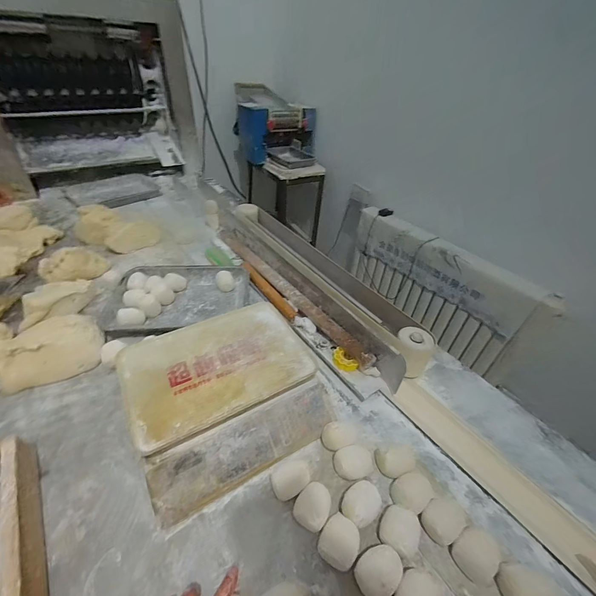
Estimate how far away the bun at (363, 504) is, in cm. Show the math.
Edge pixels: (376, 487), (346, 517)
Real size ≈ 6.8 cm
Apparent size = √((376 − 346)² + (517 − 487)²) = 42 px
Focal length ≈ 300 px
Distance = focal length × real size ÷ apparent size = 300 × 6.8 ÷ 42 = 48.6 cm
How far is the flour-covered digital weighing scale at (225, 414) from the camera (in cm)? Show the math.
Edge pixels: (133, 445), (322, 382)
Real size ≈ 39.1 cm
Apparent size = √((322 − 133)² + (445 − 382)²) = 199 px
Distance = focal length × real size ÷ apparent size = 300 × 39.1 ÷ 199 = 58.9 cm
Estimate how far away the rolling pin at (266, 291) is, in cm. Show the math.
Edge pixels: (242, 264), (294, 318)
Real size ≈ 22.0 cm
Apparent size = √((294 − 242)² + (318 − 264)²) = 75 px
Distance = focal length × real size ÷ apparent size = 300 × 22.0 ÷ 75 = 88.0 cm
